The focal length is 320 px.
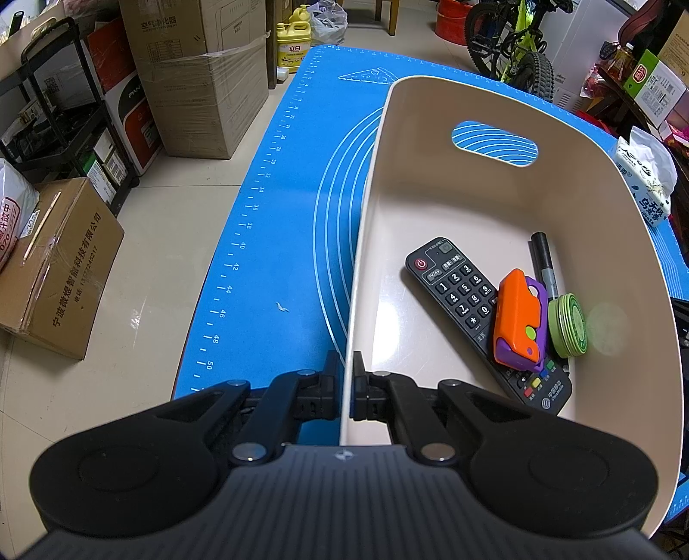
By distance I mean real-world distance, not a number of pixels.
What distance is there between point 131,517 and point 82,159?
93.8 cm

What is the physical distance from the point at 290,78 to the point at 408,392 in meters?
1.45

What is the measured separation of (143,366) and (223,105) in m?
0.73

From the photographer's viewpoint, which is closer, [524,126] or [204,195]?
[524,126]

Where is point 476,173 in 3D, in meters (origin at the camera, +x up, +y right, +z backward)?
(0.099, 0.120, -0.266)

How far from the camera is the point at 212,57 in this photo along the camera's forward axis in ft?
1.99

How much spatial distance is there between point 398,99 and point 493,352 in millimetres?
189

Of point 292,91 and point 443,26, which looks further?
point 443,26

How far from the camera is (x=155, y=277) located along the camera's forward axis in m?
0.73

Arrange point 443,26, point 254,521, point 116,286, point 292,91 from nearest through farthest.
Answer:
point 254,521, point 292,91, point 116,286, point 443,26

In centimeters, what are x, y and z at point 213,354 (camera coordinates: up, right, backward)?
(-5.5, -9.9, -22.4)

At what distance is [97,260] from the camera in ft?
2.16

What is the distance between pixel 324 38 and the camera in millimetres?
1296

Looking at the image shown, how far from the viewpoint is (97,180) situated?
0.67 m

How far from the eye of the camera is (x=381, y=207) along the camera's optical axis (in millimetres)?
279

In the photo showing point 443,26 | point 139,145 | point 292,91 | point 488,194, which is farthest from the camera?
point 443,26

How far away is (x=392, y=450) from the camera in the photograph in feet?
0.20

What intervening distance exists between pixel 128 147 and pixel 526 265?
1.05 m

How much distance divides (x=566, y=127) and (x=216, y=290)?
325 millimetres

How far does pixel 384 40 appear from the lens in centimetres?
148.0

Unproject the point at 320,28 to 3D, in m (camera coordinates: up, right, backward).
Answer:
(1.273, -0.127, -1.246)

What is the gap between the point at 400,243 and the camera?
0.27 m

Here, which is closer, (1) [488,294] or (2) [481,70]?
(1) [488,294]
